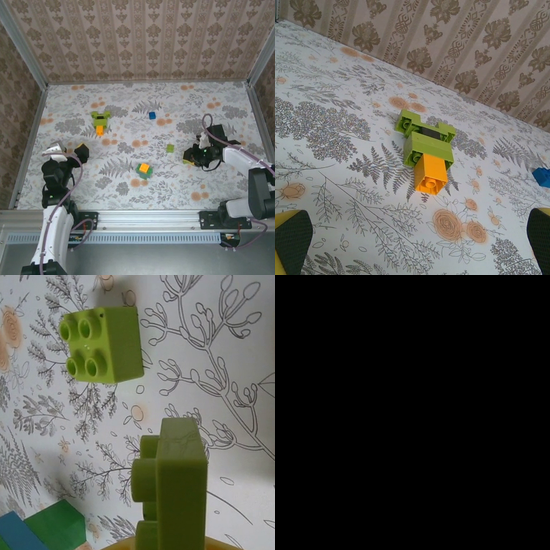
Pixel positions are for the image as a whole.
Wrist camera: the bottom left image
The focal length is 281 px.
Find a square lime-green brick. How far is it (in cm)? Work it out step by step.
Location: (102, 344)
Edges: (97, 308), (104, 383)
Span in the image = sqrt((104 - 97)**2 + (383 - 308)**2) = 75 px
Actual span ~ 3.1 cm
Distance = focal length * actual span / span in the image = 281 * 3.1 / 75 = 11.6 cm
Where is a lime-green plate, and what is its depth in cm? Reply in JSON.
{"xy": [181, 508], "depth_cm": 5.5}
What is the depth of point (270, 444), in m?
0.106
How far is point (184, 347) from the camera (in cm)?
11.6
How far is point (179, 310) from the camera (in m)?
0.112
